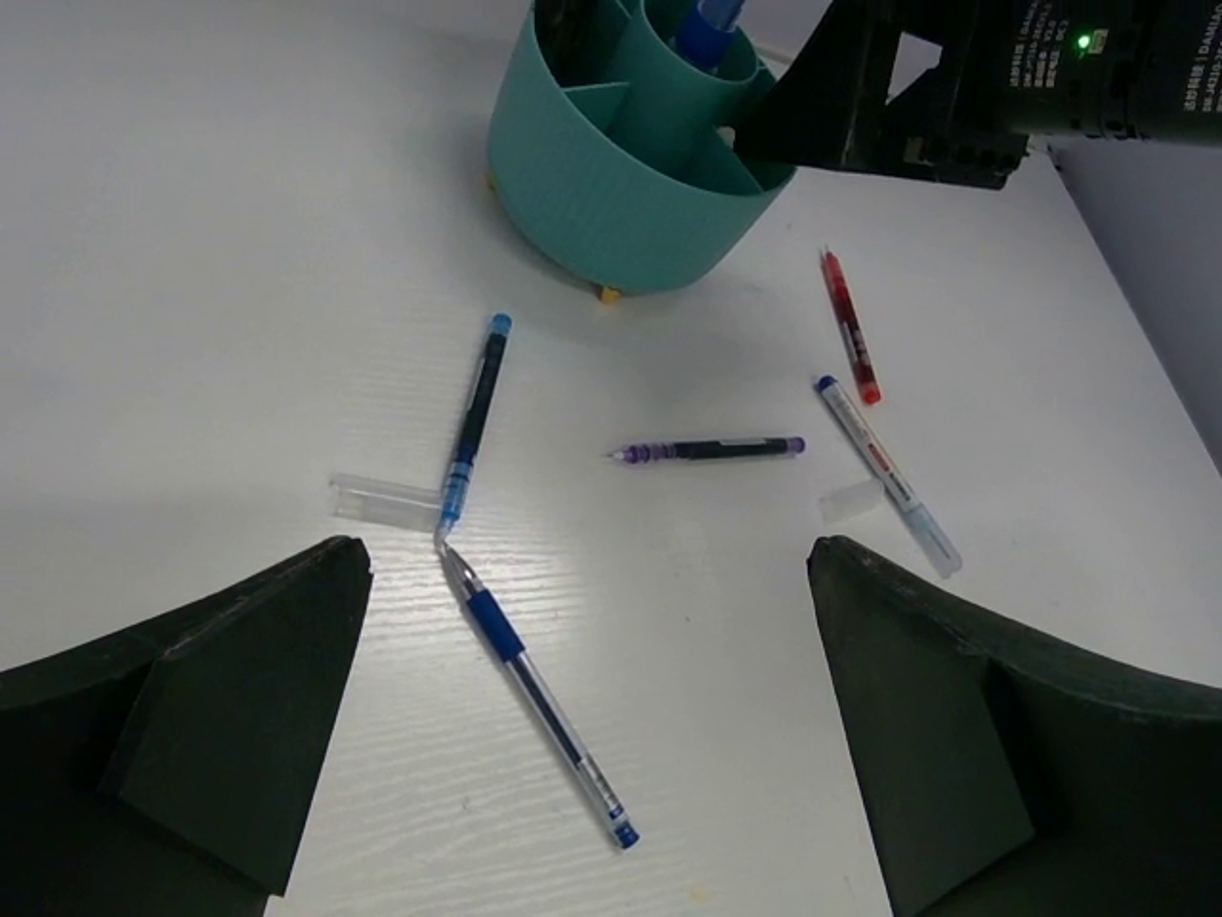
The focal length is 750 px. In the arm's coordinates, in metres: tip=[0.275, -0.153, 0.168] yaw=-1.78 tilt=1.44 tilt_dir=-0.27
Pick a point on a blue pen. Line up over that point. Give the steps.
Blue pen: at (482, 606)
Where the gripper would land: (419, 715)
Gap right in the picture ~ 0.017 m
Gap up in the picture ~ 0.041 m
Picture right, in the arm's axes = (cos(yaw), sin(yaw)) = (cos(-1.78), sin(-1.78)) = (-0.208, -0.978)
Picture up, in the arm's axes = (-sin(yaw), cos(yaw)) = (0.978, -0.208)
Move = gap right * picture right + gap up * picture up = 0.017 * (-0.208, -0.978) + 0.041 * (0.978, -0.208) = (0.037, -0.025) m
Target = tip + move = (0.275, -0.153) + (0.037, -0.025) = (0.312, -0.178) m
Length of the move = sqrt(0.037**2 + (-0.025)**2) = 0.045 m
Already lined up (within 0.02 m)? 0.045 >= 0.02, so no
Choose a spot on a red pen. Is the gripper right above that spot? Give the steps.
Red pen: at (837, 287)
Where the gripper would land: (419, 715)
Gap right in the picture ~ 0.233 m
Gap up in the picture ~ 0.292 m
Picture right, in the arm's axes = (cos(yaw), sin(yaw)) = (cos(-1.78), sin(-1.78)) = (-0.208, -0.978)
Picture up, in the arm's axes = (-sin(yaw), cos(yaw)) = (0.978, -0.208)
Move = gap right * picture right + gap up * picture up = 0.233 * (-0.208, -0.978) + 0.292 * (0.978, -0.208) = (0.237, -0.289) m
Target = tip + move = (0.275, -0.153) + (0.237, -0.289) = (0.512, -0.442) m
Length of the move = sqrt(0.237**2 + (-0.289)**2) = 0.374 m
Lined up (within 0.02 m)? 0.374 >= 0.02, so no
